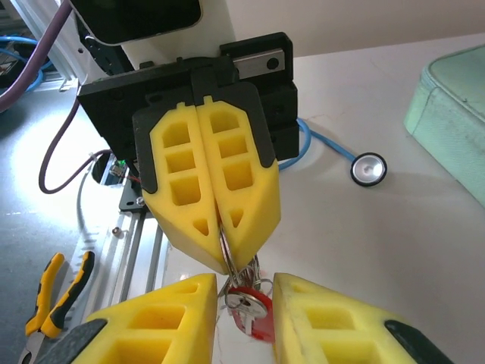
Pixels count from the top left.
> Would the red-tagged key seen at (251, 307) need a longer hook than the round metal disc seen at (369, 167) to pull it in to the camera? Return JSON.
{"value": "no"}
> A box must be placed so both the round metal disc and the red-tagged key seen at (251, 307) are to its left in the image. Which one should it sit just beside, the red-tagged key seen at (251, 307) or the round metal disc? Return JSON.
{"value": "the round metal disc"}
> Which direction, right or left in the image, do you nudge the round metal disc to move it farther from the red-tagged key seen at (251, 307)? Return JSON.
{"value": "right"}
